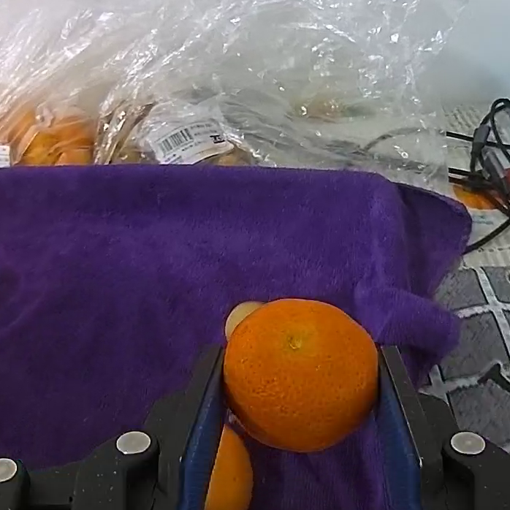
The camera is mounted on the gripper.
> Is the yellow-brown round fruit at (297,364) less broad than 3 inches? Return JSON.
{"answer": true}
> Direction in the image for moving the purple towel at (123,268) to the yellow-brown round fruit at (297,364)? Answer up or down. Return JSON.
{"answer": "down"}
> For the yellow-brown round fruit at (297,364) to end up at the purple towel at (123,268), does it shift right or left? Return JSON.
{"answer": "left"}
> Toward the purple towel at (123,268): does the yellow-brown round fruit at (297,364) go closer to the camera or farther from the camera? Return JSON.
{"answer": "farther"}
